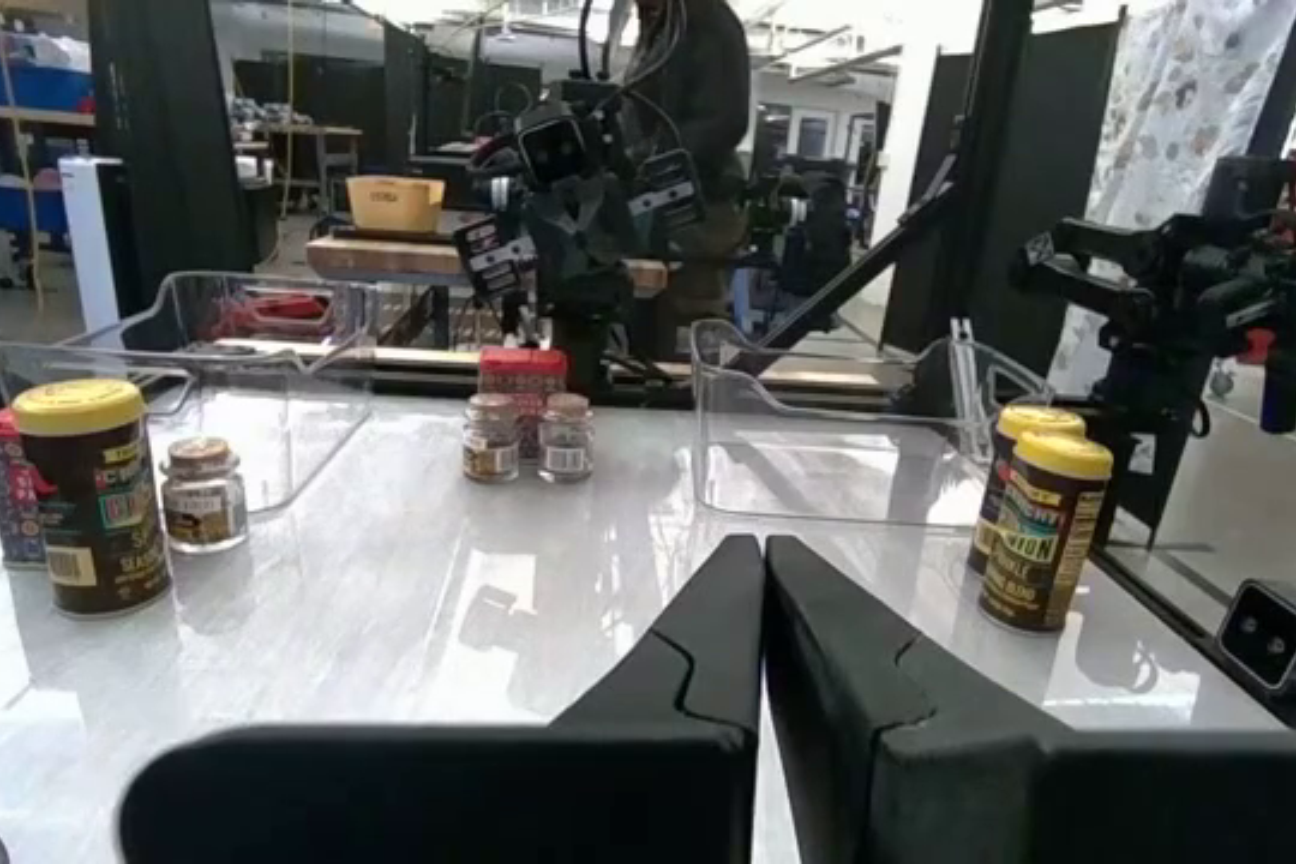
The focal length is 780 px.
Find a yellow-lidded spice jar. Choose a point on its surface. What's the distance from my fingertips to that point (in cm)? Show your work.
Where the fingertips would meet: pixel (768, 574), depth ≈ 11.0 cm
Yellow-lidded spice jar: pixel (80, 423), depth ≈ 35.0 cm
Forward = object depth − fingertip depth = 35.0 − 11.0 = 24.0 cm
Right of the fingertips ≈ -29.1 cm
Down from the fingertips ≈ -2.6 cm
Total distance = √(forward² + right² + down²) = √(24.0² + (-29.1)² + (-2.6)²) = 37.8 cm
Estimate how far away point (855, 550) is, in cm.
50.4
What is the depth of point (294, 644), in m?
0.367
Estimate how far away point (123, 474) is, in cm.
37.0
